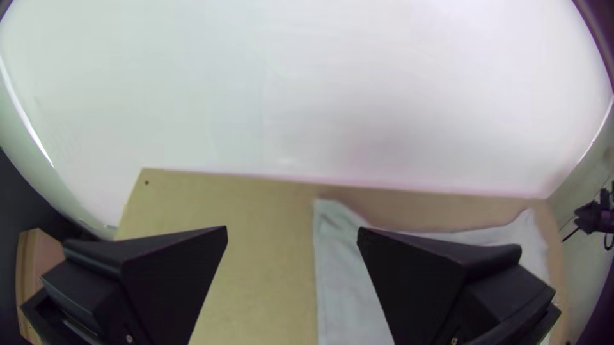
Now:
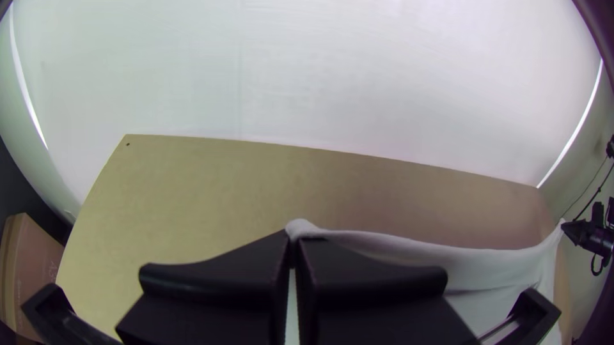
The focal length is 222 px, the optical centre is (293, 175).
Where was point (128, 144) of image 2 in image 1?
[147, 182]
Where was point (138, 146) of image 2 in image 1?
[159, 186]
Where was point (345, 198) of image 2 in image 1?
hidden
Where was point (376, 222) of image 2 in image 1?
hidden
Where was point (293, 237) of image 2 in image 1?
on the gripper
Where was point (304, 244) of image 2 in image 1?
on the gripper
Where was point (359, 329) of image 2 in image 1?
on the gripper
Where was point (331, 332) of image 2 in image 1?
on the gripper
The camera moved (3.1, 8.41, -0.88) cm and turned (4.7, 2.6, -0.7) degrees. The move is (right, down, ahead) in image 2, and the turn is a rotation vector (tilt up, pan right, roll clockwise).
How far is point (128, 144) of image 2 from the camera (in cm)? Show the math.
In image 1: (147, 182)
Lens distortion: too large to triangulate
Estimated depth: about 29.3 cm
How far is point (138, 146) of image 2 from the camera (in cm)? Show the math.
In image 1: (159, 186)
Lens distortion: too large to triangulate
Estimated depth: about 29.1 cm
